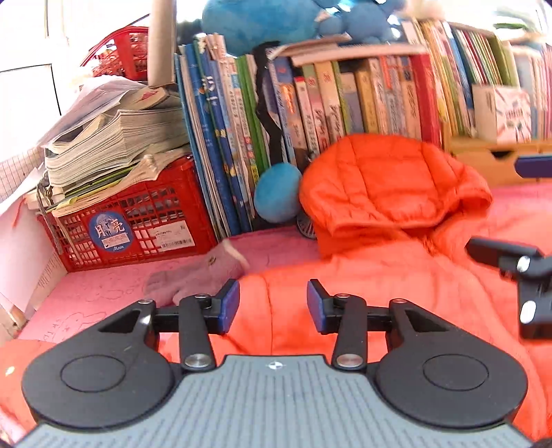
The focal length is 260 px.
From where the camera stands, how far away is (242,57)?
0.295 meters

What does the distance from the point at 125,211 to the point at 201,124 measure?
18.1 cm

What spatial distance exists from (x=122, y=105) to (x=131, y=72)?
0.223ft

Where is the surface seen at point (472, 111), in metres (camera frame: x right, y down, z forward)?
(0.356, -0.201, 0.332)

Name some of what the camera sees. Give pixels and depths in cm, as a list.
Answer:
- pink mat (104, 289): 33.4 cm
- pink glove (197, 276): 28.5 cm
- blue ball (278, 193): 32.2 cm
- orange quilted hooded jacket (397, 262): 20.7 cm
- red crate (131, 221): 36.4 cm

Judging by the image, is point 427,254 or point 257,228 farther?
point 257,228

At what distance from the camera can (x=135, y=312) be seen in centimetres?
8.7

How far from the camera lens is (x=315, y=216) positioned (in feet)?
0.856

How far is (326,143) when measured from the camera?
35.9 centimetres

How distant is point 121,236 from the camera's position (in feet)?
1.237

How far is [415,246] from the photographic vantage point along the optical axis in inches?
8.67

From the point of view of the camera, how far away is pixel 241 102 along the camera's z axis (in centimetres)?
31.1

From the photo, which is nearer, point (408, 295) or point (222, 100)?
point (408, 295)

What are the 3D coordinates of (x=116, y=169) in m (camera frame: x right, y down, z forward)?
(-0.195, -0.066, 0.268)

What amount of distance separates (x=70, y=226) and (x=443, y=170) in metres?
0.619

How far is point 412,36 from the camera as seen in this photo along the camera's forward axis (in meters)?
0.295

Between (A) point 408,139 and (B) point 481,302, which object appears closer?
(B) point 481,302

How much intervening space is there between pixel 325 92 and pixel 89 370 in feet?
1.228
